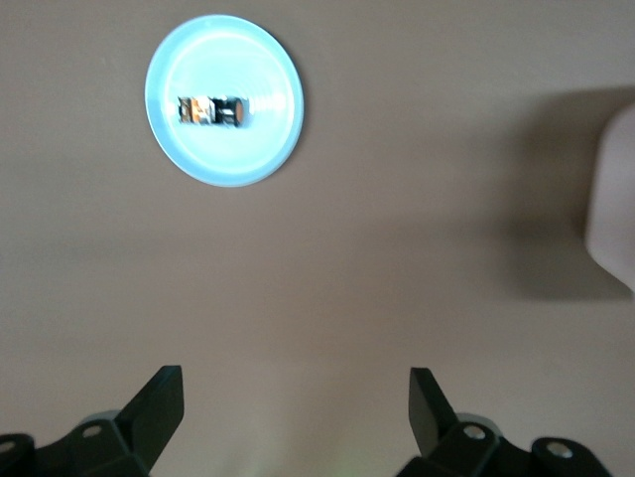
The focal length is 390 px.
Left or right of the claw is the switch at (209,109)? left
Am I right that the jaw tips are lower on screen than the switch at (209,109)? yes
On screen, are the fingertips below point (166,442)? no
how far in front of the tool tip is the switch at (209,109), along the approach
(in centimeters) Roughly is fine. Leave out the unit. 28
